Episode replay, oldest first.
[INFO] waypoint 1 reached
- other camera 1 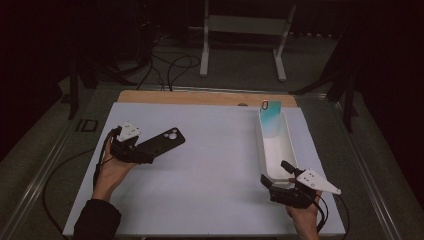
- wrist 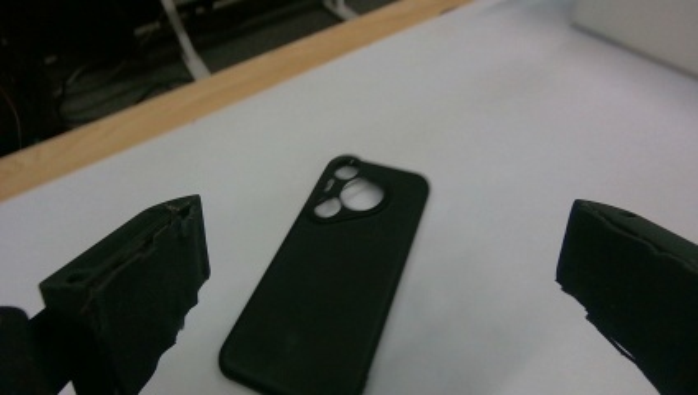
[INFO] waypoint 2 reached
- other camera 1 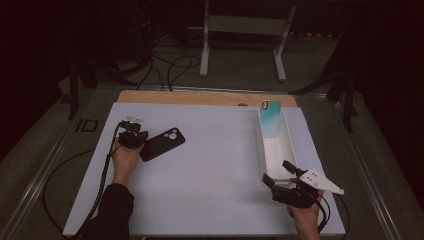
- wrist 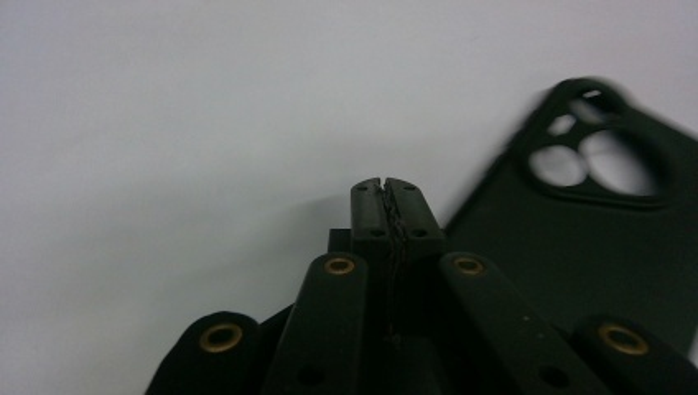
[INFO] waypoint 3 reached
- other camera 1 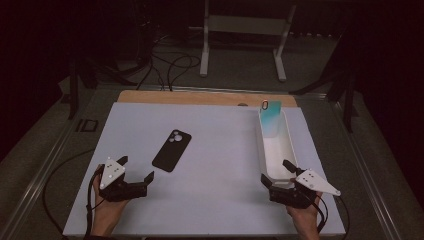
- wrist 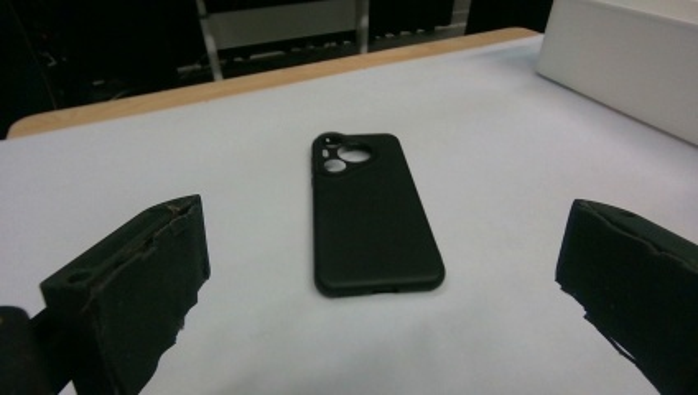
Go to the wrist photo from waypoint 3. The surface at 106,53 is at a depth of 158.3 centimeters.
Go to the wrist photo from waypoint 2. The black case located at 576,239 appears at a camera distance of 11.7 centimeters.
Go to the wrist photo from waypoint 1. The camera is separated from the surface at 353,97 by 33.0 centimeters.
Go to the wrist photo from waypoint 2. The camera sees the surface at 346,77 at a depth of 15.6 centimeters.
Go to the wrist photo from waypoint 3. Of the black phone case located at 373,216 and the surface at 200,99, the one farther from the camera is the surface at 200,99.
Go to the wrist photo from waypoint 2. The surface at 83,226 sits 12.3 centimeters from the camera.
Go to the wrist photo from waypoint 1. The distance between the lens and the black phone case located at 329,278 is 20.8 centimeters.
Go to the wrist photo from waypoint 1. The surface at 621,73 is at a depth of 32.6 centimeters.
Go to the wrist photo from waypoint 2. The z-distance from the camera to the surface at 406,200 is 9.4 centimeters.
